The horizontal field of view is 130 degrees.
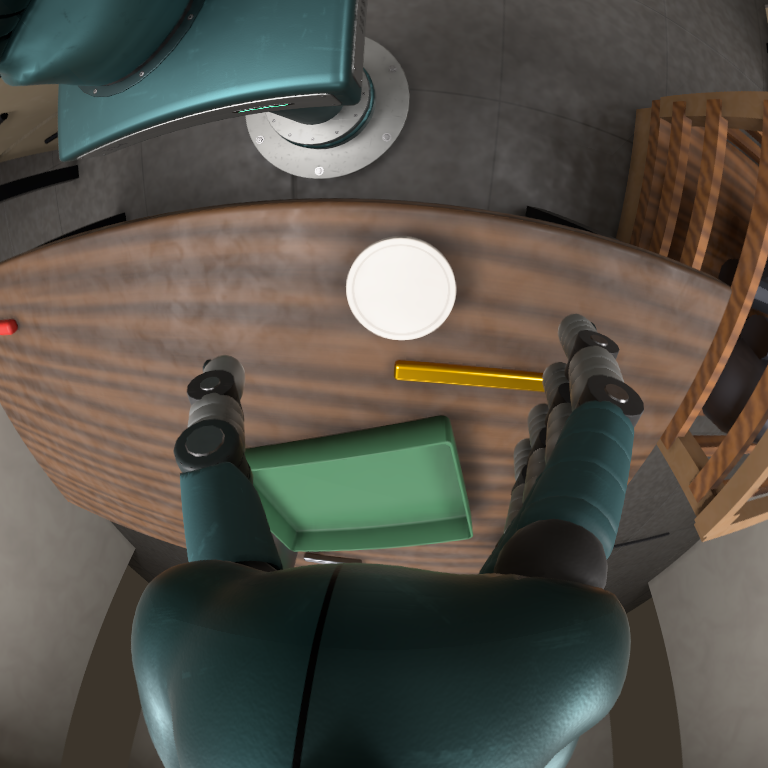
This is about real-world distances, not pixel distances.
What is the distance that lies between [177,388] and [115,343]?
12.3cm

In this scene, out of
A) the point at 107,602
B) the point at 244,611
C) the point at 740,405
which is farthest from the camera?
the point at 107,602

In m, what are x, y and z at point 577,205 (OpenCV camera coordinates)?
(0.613, -0.566, 0.848)

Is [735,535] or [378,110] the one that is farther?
[735,535]

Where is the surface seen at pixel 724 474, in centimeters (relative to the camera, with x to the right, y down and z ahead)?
(71.2, 18.9, 43.2)

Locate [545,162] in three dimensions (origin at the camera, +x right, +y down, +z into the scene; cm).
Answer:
(48.6, -66.7, 78.6)

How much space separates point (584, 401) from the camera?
0.075 metres

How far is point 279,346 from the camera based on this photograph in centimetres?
37.2

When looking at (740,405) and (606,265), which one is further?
(740,405)

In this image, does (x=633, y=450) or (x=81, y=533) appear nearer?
(x=633, y=450)

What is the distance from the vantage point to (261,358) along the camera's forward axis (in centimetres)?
38.4

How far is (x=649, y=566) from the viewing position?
8.149 feet

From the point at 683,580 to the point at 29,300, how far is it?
4987 mm

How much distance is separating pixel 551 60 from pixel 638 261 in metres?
0.903

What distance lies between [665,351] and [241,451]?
1.562 feet

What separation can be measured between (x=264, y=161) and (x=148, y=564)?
15.957 feet

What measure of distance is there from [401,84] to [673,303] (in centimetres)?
85.8

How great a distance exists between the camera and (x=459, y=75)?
660 mm

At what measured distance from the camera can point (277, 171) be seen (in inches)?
34.03

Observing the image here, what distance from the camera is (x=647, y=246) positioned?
2.467ft

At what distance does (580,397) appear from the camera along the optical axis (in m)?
0.078

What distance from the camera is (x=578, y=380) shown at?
8.6 cm

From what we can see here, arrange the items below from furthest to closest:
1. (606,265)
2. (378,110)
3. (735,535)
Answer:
(735,535), (378,110), (606,265)
